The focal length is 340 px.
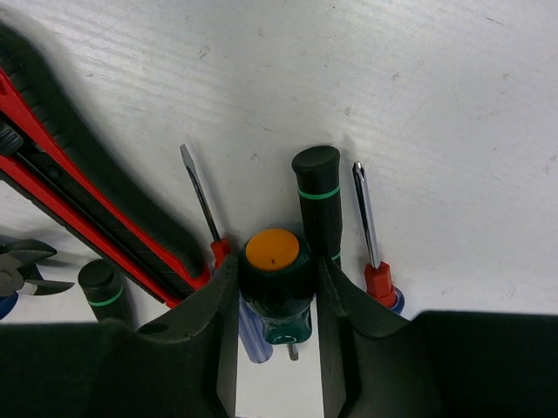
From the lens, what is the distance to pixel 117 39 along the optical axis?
113 mm

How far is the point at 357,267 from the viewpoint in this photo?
0.555 feet

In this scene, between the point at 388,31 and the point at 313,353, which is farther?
the point at 313,353

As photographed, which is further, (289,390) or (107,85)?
(289,390)

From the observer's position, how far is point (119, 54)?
0.379 ft

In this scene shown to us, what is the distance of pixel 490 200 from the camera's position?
14.9cm

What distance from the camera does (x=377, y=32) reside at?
0.11 metres

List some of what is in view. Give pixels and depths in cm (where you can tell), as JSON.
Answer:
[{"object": "green band", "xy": [321, 196]}, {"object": "orange end cap", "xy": [275, 259], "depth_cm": 13.3}]

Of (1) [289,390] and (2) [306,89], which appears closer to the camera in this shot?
(2) [306,89]

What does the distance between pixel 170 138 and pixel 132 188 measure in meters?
0.03

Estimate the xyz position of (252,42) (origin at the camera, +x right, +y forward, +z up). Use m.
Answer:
(-0.010, 0.114, 0.057)

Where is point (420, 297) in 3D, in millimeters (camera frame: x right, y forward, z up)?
(73, 181, -46)

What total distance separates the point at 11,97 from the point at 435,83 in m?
0.14

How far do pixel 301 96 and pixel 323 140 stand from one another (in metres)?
0.02

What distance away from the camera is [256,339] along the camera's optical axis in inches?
6.99

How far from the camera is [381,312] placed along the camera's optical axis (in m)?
0.08

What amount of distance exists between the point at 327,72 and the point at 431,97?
0.04 metres

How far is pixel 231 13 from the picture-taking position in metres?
0.11
